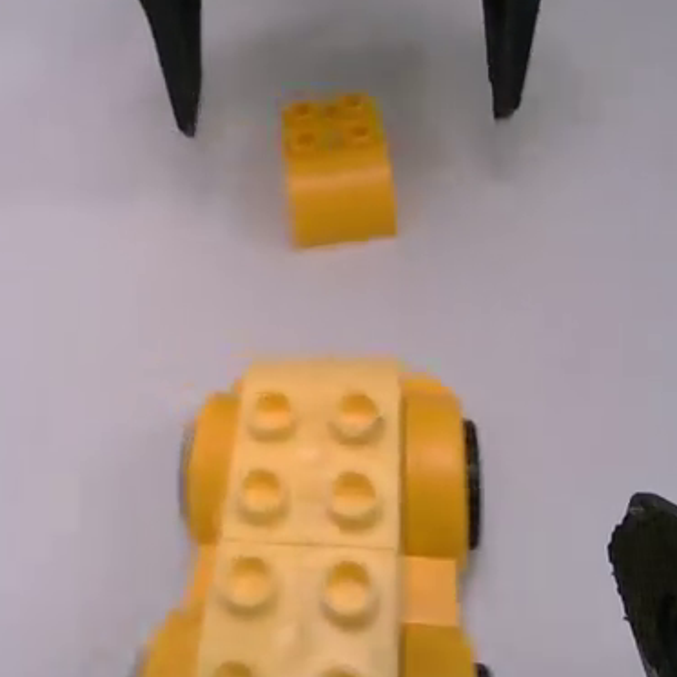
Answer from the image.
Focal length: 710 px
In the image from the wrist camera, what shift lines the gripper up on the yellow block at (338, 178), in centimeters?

right: 2.1cm, up: 0.6cm

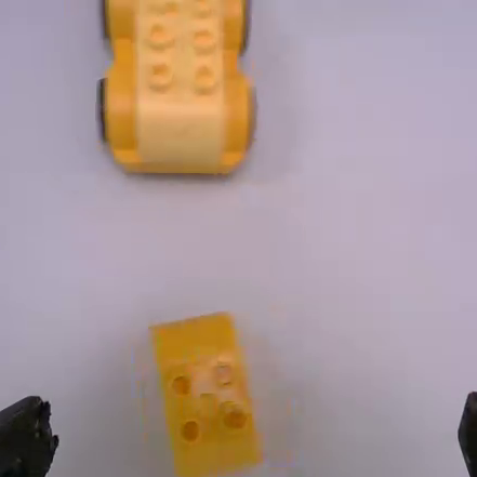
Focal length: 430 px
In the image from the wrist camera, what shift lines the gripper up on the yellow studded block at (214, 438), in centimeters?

left: 1.5cm, down: 5.0cm

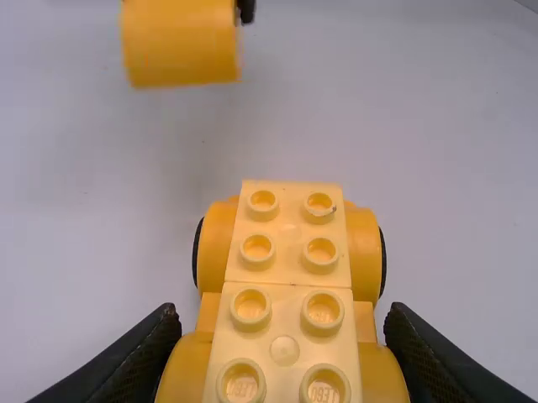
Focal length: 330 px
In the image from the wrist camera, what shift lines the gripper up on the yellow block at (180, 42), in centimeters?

left: 2.8cm, up: 7.3cm

